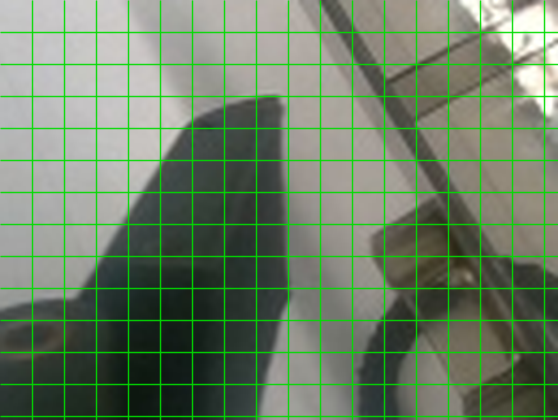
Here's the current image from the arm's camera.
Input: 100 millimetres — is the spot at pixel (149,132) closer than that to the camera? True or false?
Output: false
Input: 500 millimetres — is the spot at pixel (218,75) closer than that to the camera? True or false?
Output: true
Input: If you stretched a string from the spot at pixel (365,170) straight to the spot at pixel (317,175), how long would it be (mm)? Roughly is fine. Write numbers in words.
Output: eleven millimetres
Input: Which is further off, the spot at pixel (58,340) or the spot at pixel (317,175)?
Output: the spot at pixel (317,175)
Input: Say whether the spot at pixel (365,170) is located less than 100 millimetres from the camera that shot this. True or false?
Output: false
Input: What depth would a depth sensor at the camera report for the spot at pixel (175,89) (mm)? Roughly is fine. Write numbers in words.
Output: two hundred forty-one millimetres
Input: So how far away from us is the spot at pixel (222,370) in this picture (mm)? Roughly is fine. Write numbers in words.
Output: seventy-seven millimetres
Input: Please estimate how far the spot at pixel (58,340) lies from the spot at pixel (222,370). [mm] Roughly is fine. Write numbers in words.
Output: fourteen millimetres
